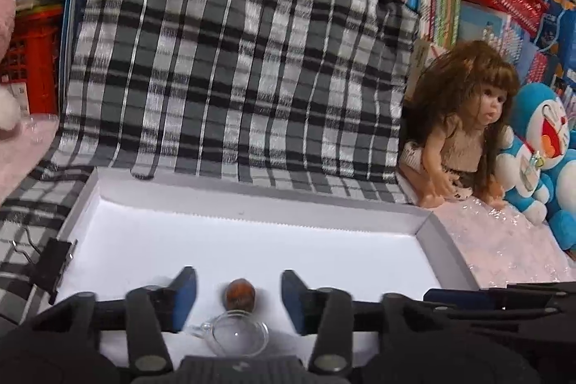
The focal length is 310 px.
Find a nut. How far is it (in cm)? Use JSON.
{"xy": [240, 294], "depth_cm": 17.4}
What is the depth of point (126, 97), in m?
0.28
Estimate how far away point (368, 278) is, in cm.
21.9
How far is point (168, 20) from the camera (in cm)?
26.0
